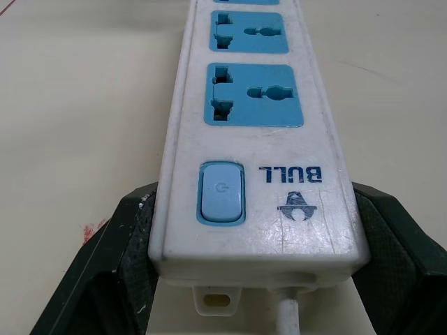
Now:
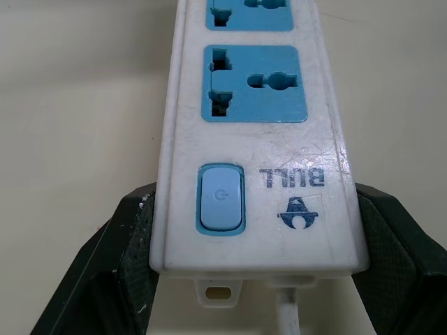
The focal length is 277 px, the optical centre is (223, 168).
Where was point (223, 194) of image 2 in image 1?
moved
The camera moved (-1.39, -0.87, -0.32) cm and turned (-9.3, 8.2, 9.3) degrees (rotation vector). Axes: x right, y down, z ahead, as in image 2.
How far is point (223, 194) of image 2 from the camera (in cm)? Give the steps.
In image 1: it moved, so can't triangulate
Estimated depth ≈ 7.5 cm
